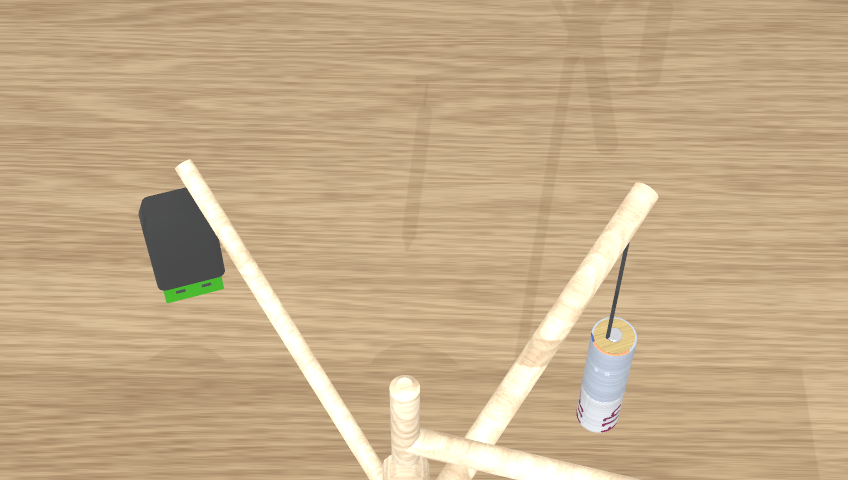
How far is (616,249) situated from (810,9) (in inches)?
62.83

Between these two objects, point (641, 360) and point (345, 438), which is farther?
point (641, 360)

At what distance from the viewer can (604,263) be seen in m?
0.485

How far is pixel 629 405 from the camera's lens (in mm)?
1617

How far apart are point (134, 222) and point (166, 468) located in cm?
34.2

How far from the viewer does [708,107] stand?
6.148ft

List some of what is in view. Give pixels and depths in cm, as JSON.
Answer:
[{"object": "plug", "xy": [181, 246], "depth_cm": 46.7}]

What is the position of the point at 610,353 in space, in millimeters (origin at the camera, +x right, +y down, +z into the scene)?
(73, 45, 562)

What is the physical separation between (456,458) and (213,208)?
11.6 centimetres

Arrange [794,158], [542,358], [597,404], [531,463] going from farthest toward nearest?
1. [794,158]
2. [597,404]
3. [542,358]
4. [531,463]

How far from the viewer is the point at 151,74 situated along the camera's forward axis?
190.4 centimetres

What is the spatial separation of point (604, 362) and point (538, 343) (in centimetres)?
9.8

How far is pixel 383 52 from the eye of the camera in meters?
1.928

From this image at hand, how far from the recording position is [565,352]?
1.657 m

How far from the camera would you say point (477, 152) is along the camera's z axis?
5.999ft

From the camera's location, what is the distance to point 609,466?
157.3 centimetres

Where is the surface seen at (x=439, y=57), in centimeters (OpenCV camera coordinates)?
(2.1, -24.6, 192.3)

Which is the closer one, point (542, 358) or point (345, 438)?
point (345, 438)
